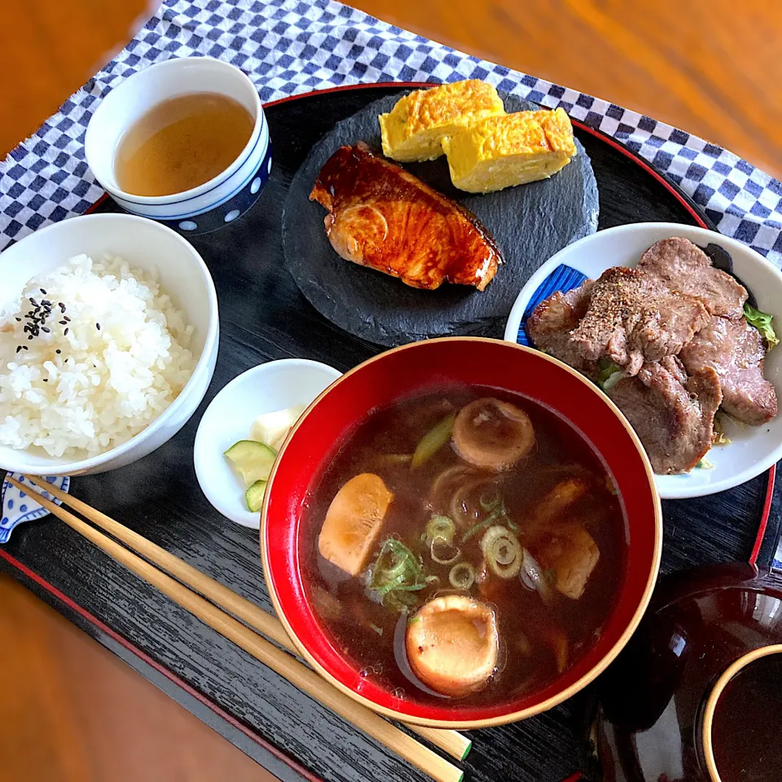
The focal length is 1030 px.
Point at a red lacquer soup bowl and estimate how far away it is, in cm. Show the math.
Pixel: (433, 376)
Opposite edges: (261, 546), (648, 467)
Size in the image = sqrt((648 - 261)^2 + (546 - 467)^2) = 395 px
True size ≈ 14.2 cm
Depth = focal length * true size / size in the image = 1030 * 14.2 / 395 = 37.0 cm
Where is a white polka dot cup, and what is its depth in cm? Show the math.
Pixel: (201, 197)
Opposite edges: (116, 86), (252, 205)
Size in the image = sqrt((252 - 116)^2 + (205 - 86)^2) = 181 px
True size ≈ 8.6 cm
Depth = focal length * true size / size in the image = 1030 * 8.6 / 181 = 48.9 cm
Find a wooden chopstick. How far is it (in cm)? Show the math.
Pixel: (228, 599)
Opposite edges: (26, 476), (466, 756)
Size in the image = sqrt((466 - 26)^2 + (756 - 476)^2) = 522 px
True size ≈ 20.9 cm
Depth = focal length * true size / size in the image = 1030 * 20.9 / 522 = 41.2 cm
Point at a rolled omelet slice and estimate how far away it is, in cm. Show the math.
Pixel: (509, 151)
Opposite edges: (449, 165), (571, 134)
Size in the image = sqrt((571 - 449)^2 + (165 - 134)^2) = 126 px
True size ≈ 5.7 cm
Depth = focal length * true size / size in the image = 1030 * 5.7 / 126 = 46.6 cm
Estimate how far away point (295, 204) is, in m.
0.50
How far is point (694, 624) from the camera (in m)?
0.36
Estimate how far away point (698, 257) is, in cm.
43.3
